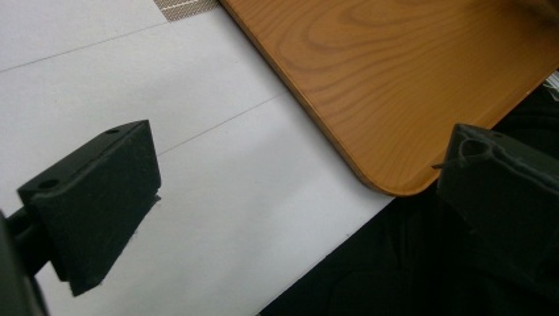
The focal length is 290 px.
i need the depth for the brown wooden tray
Around 23.5 centimetres

